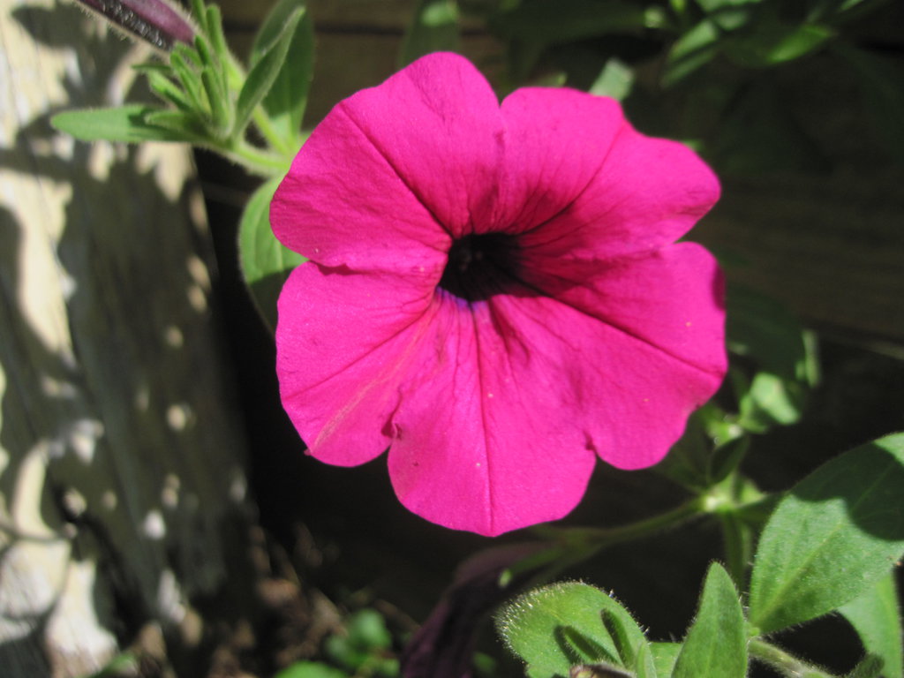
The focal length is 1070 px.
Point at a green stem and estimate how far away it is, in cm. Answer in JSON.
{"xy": [613, 536], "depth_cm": 17.2}
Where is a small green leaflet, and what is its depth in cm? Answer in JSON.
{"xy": [264, 252], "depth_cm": 14.9}
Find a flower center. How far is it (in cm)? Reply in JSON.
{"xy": [481, 266], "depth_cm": 15.4}
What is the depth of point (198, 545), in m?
0.224
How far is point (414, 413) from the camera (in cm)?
13.7
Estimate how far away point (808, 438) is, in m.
0.198
